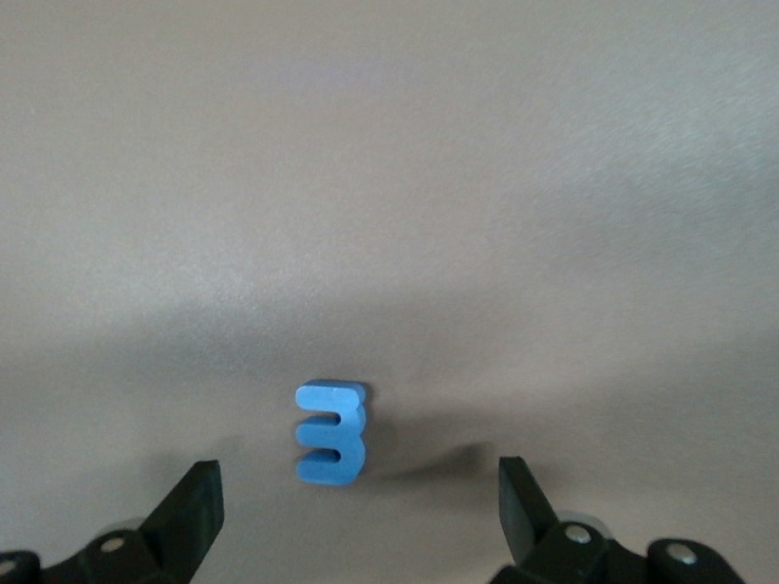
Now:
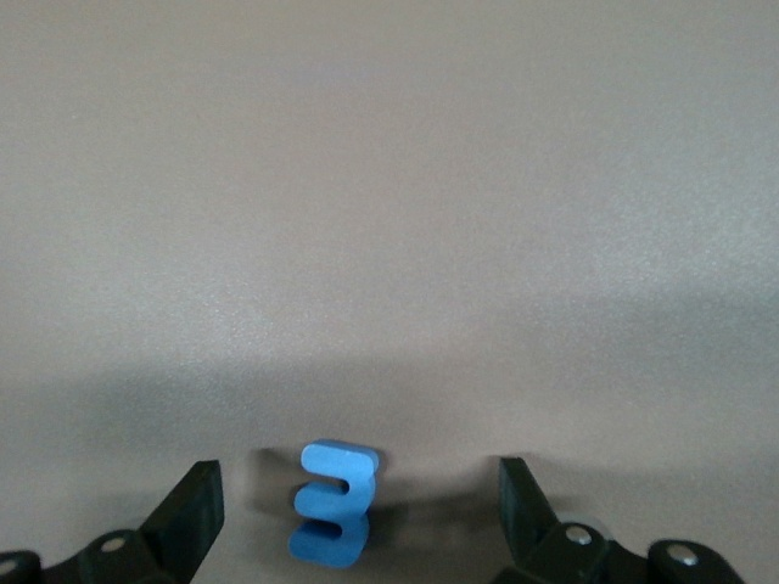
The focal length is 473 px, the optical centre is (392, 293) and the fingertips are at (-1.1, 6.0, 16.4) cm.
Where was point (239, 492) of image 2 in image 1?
[249, 431]
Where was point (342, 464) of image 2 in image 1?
[331, 399]
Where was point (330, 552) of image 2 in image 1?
[333, 474]
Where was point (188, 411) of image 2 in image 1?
[193, 371]
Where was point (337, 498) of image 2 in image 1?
[331, 428]
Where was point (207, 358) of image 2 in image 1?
[201, 322]
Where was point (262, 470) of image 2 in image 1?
[266, 409]
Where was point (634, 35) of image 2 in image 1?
out of view
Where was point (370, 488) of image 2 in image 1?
[360, 417]
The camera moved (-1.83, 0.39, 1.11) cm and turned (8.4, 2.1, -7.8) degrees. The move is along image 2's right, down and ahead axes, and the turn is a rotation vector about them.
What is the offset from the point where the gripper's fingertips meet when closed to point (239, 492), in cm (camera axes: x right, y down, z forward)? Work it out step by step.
Match in image 1: (249, 431)
Lens distortion: small
Corrected for the turn = (249, 431) rotated by (-8.4, -2.1, 7.8) degrees = (198, 488)
Parallax in x = 198 - 239 = -41 px
Pixels from centre = 198 - 392 = -194 px
Depth = (focal length * move right - pixels from centre * move ahead) / parallax = (473 * (-1.83) - (-194) * 1.11) / (-41) = (-865.59 - (-215.34)) / (-41) = -650.25 / (-41) = 15.9 cm
Right of the camera = (x - centre x) * depth / focal length = (239 - 392) * 15.9 / 473 = -5.1 cm
Down from the camera = (y - centre y) * depth / focal length = (492 - 293) * 15.9 / 473 = 6.7 cm
Offset = (right, down, depth) - fingertips = (-5.1, 6.7, 15.9) - (-1.1, 6.0, 16.4) = (-4.0, 0.7, -0.5) cm
Would the fingertips close on that exact spot? maybe
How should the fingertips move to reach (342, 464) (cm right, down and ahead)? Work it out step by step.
Match in image 1: (331, 399)
Lens distortion: small
Corrected for the turn = (331, 399) rotated by (-8.4, -2.1, 7.8) degrees = (291, 464)
Parallax in x = 291 - 342 = -51 px
Pixels from centre = 291 - 392 = -101 px
Depth = (focal length * move right - pixels from centre * move ahead) / parallax = (473 * (-1.83) - (-101) * 1.11) / (-51) = (-865.59 - (-112.11)) / (-51) = -753.48 / (-51) = 14.8 cm
Right of the camera = (x - centre x) * depth / focal length = (342 - 392) * 14.8 / 473 = -1.6 cm
Down from the camera = (y - centre y) * depth / focal length = (464 - 293) * 14.8 / 473 = 5.4 cm
Offset = (right, down, depth) - fingertips = (-1.6, 5.4, 14.8) - (-1.1, 6.0, 16.4) = (-0.5, -0.6, -1.6) cm
Would the fingertips close on that exact spot? yes
